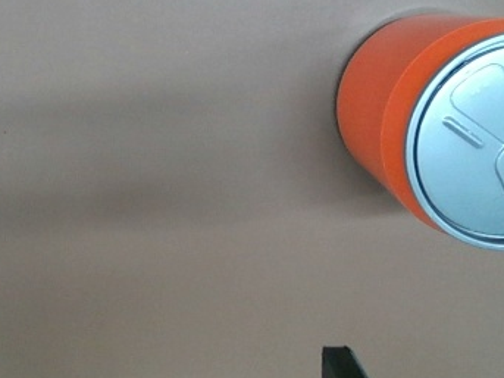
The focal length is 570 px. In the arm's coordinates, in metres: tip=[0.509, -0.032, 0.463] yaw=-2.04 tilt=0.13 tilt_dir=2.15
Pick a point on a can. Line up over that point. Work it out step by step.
Can: pixel (494, 124)
Going straight down, the gripper lands at: (206, 107)
Gap right in the picture ≈ 0.212 m
Gap up in the picture ≈ 0.018 m (measured in the arm's xy plane; from this camera angle, the point appears below the landing spot)
Picture right, in the arm's axes = (cos(yaw), sin(yaw)) = (cos(-2.04), sin(-2.04)) = (-0.452, -0.892)
Picture up, in the arm's axes = (-sin(yaw), cos(yaw)) = (0.892, -0.452)
Move = gap right × picture right + gap up × picture up = 0.212 × (-0.452, -0.892) + 0.018 × (0.892, -0.452) = (-0.080, -0.197) m
Goal = tip + move = (0.509, -0.032) + (-0.080, -0.197) = (0.429, -0.229) m
Distance to move = √((-0.080)² + (-0.197)²) = 0.213 m
Lined up before the move (within 0.02 m)? 0.213 ≥ 0.02, so no
